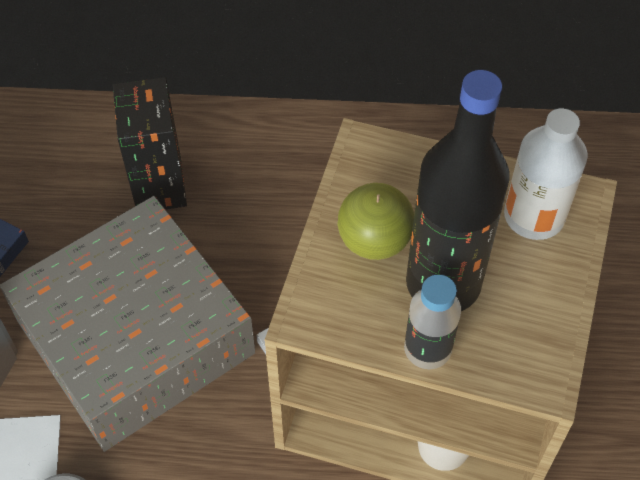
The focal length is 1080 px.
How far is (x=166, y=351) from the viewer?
1248mm

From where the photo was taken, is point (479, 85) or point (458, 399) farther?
point (458, 399)

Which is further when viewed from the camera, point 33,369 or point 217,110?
point 217,110

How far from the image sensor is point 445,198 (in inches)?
35.47

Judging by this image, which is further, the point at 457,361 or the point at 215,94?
the point at 215,94

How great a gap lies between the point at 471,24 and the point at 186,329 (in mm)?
1707

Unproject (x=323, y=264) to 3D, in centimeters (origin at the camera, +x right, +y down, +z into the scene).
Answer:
(0.4, 2.5, 108.9)

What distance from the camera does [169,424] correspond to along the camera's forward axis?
51.34 inches

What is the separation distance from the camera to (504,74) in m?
2.656

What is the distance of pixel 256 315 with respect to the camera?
4.535 feet

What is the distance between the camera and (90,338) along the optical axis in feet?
4.123

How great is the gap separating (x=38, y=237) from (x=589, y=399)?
74.5 centimetres

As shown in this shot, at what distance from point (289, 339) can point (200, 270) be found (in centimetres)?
29.0

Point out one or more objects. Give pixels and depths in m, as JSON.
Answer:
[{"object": "bottle", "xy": [460, 195], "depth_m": 0.894}]

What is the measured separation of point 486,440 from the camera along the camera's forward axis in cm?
113.6

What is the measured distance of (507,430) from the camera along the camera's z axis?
114.1cm

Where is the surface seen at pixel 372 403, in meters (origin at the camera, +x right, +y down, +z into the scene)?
(0.056, 0.175, 1.158)

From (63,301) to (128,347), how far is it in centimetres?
10.3
